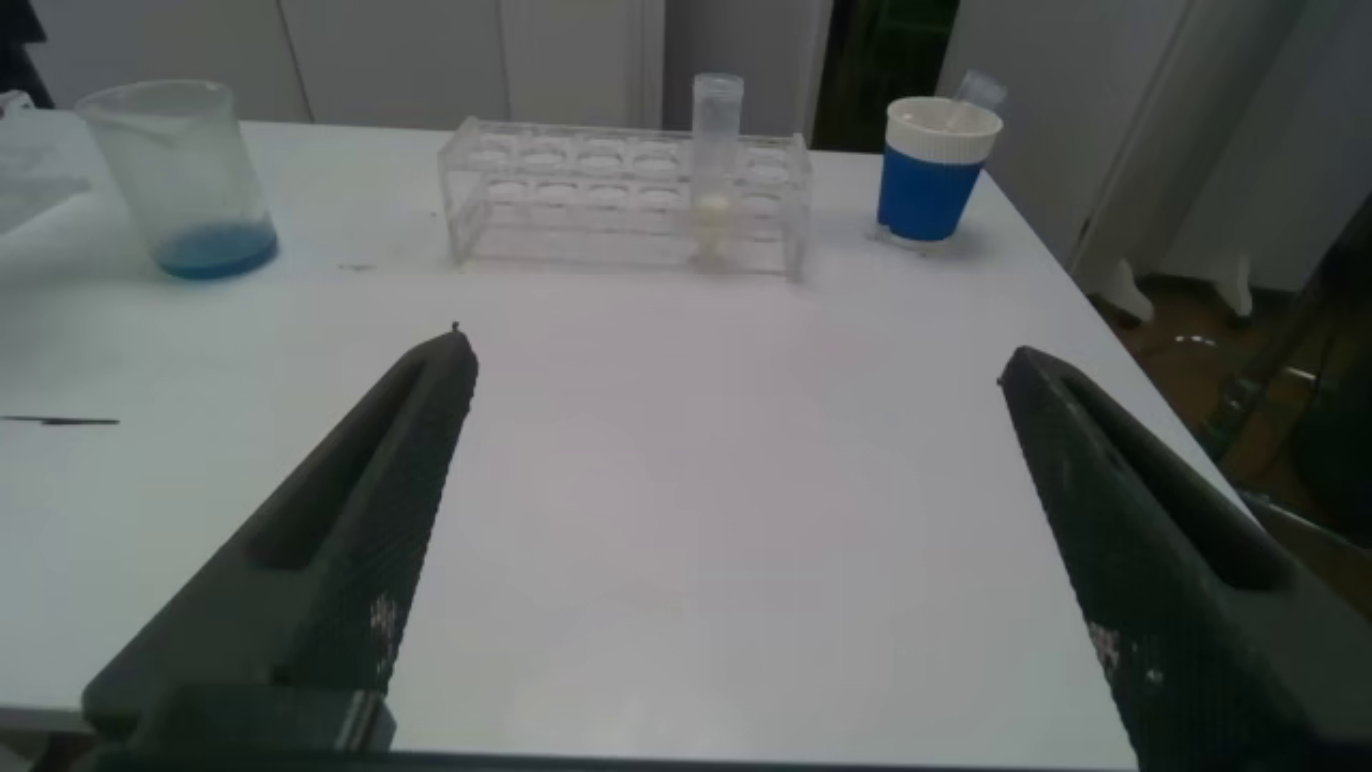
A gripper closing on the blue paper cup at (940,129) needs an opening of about 0.063 m.
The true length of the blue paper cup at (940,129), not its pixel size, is 0.105 m.
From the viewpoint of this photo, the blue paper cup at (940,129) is 0.500 m away.
